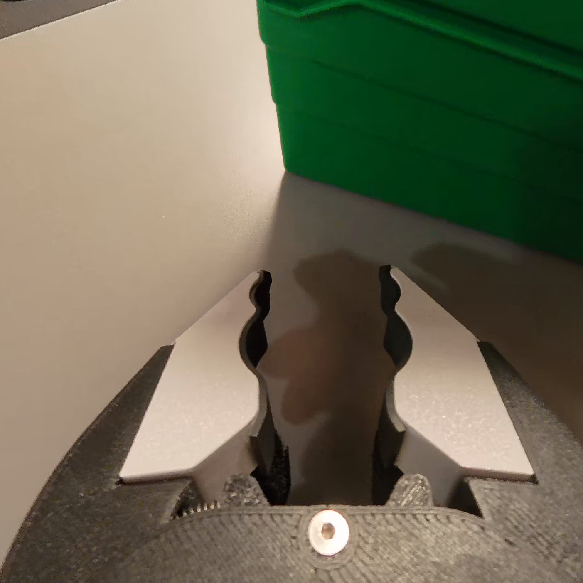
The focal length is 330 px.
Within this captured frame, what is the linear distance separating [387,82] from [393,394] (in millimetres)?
111

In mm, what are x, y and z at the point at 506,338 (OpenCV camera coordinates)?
(117, 26, 168)

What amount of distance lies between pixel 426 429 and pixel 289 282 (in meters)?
0.115

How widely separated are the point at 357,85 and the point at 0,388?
18.2 centimetres

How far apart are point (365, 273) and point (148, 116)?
15.4cm

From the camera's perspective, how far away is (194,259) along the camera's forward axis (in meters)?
0.174

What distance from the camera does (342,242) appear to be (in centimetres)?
18.4

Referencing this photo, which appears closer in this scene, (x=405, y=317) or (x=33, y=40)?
(x=405, y=317)

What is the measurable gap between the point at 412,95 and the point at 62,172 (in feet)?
0.568

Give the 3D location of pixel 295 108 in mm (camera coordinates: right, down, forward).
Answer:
(3, -78, 148)

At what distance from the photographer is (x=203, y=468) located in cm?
6.4

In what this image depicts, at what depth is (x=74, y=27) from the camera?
23.1 centimetres

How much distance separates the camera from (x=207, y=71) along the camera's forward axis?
0.747ft

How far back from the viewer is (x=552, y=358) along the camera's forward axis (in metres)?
0.164

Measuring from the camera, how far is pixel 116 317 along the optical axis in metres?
0.159

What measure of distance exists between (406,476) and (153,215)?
0.170 meters

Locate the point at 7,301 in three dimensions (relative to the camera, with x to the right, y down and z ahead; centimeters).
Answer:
(-12.0, 0.5, 15.9)

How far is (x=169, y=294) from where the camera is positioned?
0.543 ft

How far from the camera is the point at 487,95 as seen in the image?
114 millimetres
